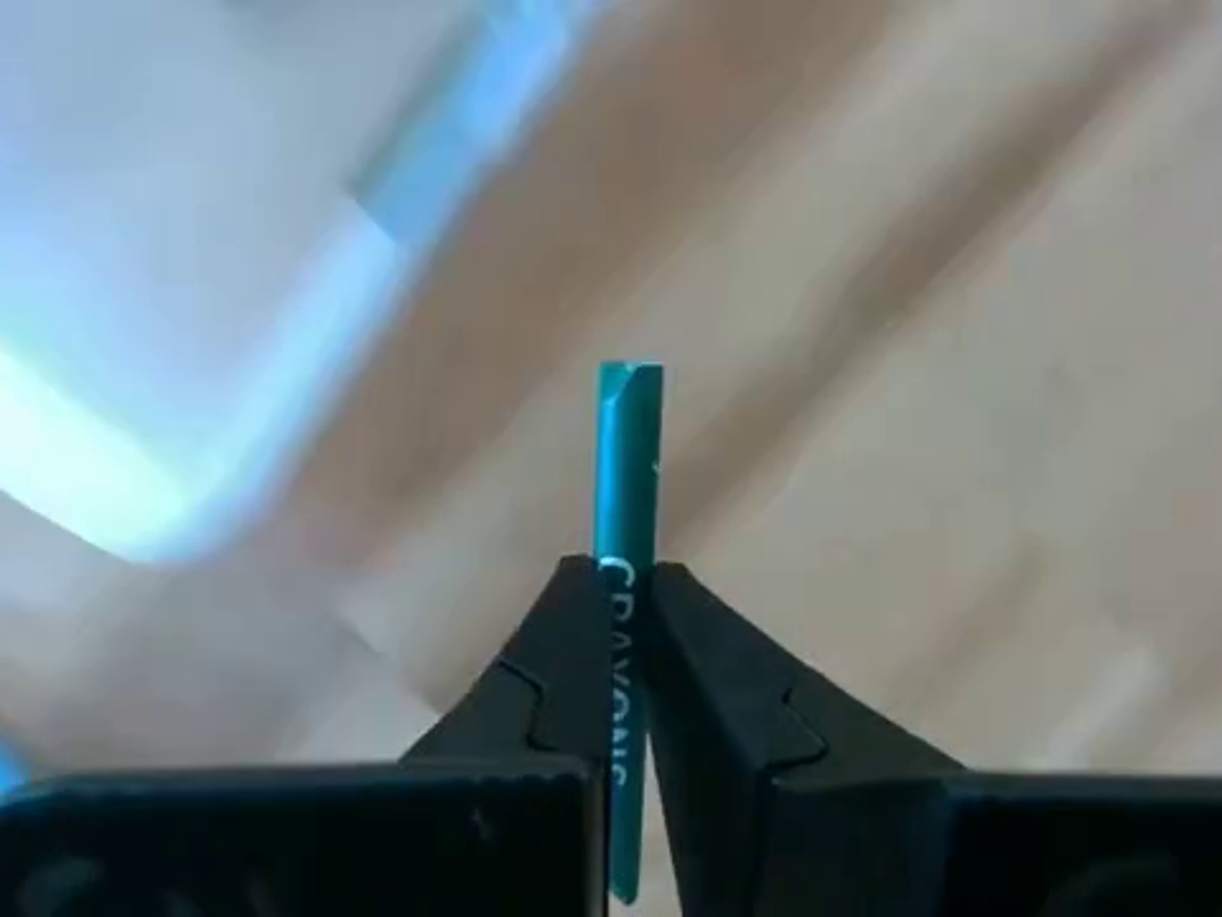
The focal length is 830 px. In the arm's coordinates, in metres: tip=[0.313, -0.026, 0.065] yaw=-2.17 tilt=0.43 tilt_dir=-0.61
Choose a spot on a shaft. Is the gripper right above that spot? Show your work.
Shaft: at (619, 592)
Going straight down, the gripper lands at: (615, 581)
Error right in the picture ≈ -0.004 m
Error up in the picture ≈ 0.004 m
Picture right, in the arm's axes = (cos(yaw), sin(yaw)) = (cos(-2.17), sin(-2.17)) = (-0.564, -0.826)
Picture up, in the arm's axes = (-sin(yaw), cos(yaw)) = (0.826, -0.564)
Move = error right * picture right + error up * picture up = -0.004 * (-0.564, -0.826) + 0.004 * (0.826, -0.564) = (0.006, 0.001) m
New position = tip + move = (0.313, -0.026) + (0.006, 0.001) = (0.319, -0.025) m
Distance to move = sqrt(0.006^2 + 0.001^2) = 0.006 m
Lined up (within 0.02 m)? 0.006 < 0.02, so yes
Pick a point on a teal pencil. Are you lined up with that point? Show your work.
Teal pencil: at (627, 459)
Going straight down, the gripper lands at: (615, 581)
Error right in the picture ≈ -0.003 m
Error up in the picture ≈ 0.019 m
Picture right, in the arm's axes = (cos(yaw), sin(yaw)) = (cos(-2.17), sin(-2.17)) = (-0.564, -0.826)
Picture up, in the arm's axes = (-sin(yaw), cos(yaw)) = (0.826, -0.564)
Move = error right * picture right + error up * picture up = -0.003 * (-0.564, -0.826) + 0.019 * (0.826, -0.564) = (0.017, -0.008) m
New position = tip + move = (0.313, -0.026) + (0.017, -0.008) = (0.330, -0.034) m
Distance to move = sqrt(0.017^2 + (-0.008)^2) = 0.019 m
Lined up (within 0.02 m)? 0.019 < 0.02, so yes
